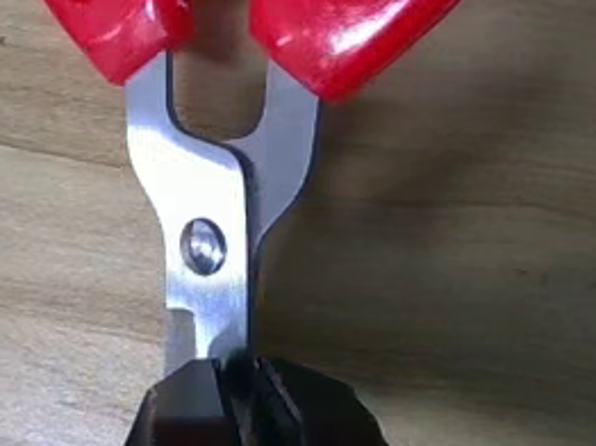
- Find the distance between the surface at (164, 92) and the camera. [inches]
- Approximately 4.1 inches
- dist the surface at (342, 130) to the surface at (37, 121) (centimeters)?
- Approximately 4.0 centimeters
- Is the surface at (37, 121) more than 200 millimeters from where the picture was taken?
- No
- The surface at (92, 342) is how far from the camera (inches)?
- Approximately 4.6 inches
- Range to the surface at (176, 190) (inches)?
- Approximately 4.1 inches
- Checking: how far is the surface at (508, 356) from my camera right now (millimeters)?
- Approximately 111 millimeters
